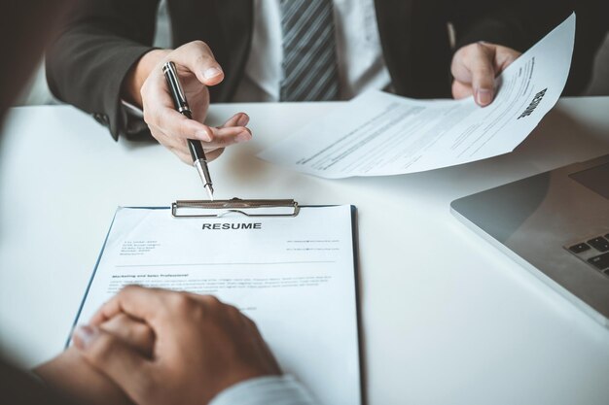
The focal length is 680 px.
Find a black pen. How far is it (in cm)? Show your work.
Position in the image: (189, 115)
Endpoints: (167, 62), (212, 200)
Span in the image = √((212 - 167)² + (200 - 62)²) = 145 px
True span ≈ 13.6 cm
Distance from the camera = focal length · true span / span in the image = 680 · 13.6 / 145 = 63.8 cm
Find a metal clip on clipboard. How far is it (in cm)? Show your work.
Position in the image: (234, 208)
Endpoints: (171, 208), (299, 208)
Span in the image = 299 - 171 = 128 px
True span ≈ 11.4 cm
Distance from the camera = focal length · true span / span in the image = 680 · 11.4 / 128 = 60.6 cm
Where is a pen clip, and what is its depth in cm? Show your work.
Position in the image: (175, 87)
Endpoints: (167, 62), (184, 112)
Span in the image = √((184 - 167)² + (112 - 62)²) = 53 px
True span ≈ 5.0 cm
Distance from the camera = focal length · true span / span in the image = 680 · 5.0 / 53 = 64.2 cm
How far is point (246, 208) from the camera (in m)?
0.613
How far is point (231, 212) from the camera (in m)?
0.609
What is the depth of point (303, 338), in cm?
49.8
